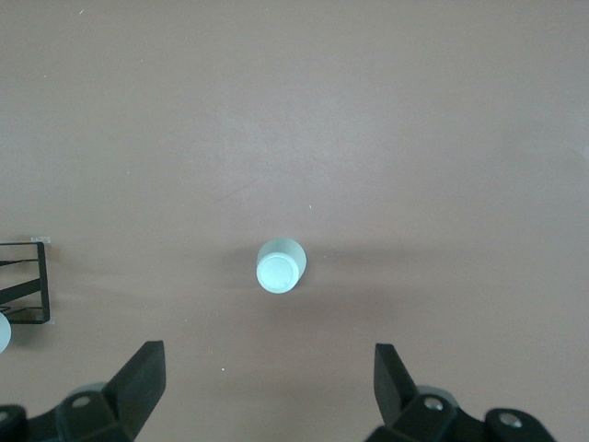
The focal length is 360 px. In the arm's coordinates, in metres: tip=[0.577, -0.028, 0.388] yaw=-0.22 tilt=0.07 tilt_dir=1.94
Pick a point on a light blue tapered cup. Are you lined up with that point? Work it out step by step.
Light blue tapered cup: at (281, 257)
Where the gripper would land: (296, 247)
Error right in the picture ≈ -0.018 m
Error up in the picture ≈ -0.005 m
Picture right, in the arm's axes = (cos(yaw), sin(yaw)) = (cos(-0.22), sin(-0.22)) = (0.976, -0.218)
Picture up, in the arm's axes = (-sin(yaw), cos(yaw)) = (0.218, 0.976)
Move = error right · picture right + error up · picture up = -0.018 · (0.976, -0.218) + (-0.005) · (0.218, 0.976) = (-0.019, -0.001) m
New position = tip + move = (0.577, -0.028) + (-0.019, -0.001) = (0.558, -0.029) m
Length of the move = √((-0.019)² + (-0.001)²) = 0.019 m
Lined up (within 0.02 m)? 0.019 < 0.02, so yes
